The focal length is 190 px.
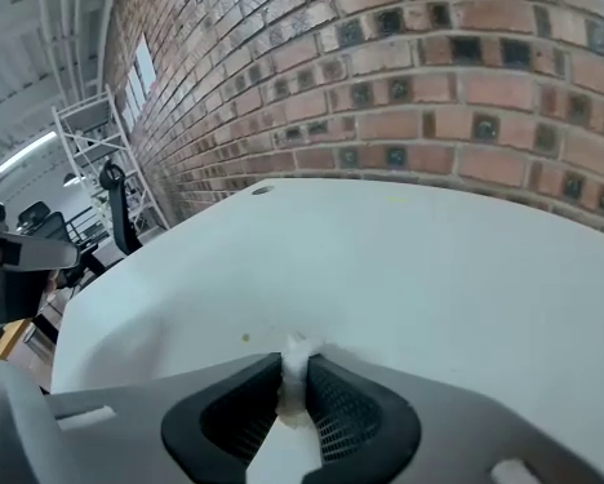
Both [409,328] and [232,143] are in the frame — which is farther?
[232,143]

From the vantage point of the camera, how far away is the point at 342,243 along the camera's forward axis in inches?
8.62

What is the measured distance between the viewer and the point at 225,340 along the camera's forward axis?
0.14m

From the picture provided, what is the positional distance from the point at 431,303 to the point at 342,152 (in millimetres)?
366

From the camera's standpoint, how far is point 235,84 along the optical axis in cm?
46.1

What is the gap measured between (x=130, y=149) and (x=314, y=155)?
2.33 metres

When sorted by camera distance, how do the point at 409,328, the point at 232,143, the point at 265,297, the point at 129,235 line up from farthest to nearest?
1. the point at 129,235
2. the point at 232,143
3. the point at 265,297
4. the point at 409,328

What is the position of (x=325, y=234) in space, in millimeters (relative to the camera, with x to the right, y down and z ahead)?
(30, -10, 242)

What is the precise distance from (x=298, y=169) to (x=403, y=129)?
277 mm

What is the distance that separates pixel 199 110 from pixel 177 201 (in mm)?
978

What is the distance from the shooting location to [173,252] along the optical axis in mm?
291

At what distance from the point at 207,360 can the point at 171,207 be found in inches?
74.97

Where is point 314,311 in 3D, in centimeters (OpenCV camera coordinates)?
(1.0, 5.5, 14.7)

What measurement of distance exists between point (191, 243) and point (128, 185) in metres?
2.73

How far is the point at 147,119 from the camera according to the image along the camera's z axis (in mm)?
966

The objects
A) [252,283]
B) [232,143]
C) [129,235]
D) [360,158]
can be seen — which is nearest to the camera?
[252,283]

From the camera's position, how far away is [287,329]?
0.450 ft

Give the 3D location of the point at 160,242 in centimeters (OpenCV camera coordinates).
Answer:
(-29.2, -0.4, 34.6)

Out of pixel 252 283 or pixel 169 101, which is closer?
pixel 252 283

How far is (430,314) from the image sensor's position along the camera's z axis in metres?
0.12

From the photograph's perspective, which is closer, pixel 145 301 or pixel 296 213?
pixel 145 301

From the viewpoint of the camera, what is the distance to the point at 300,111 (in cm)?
40.8

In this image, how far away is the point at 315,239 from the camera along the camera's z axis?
0.774 feet
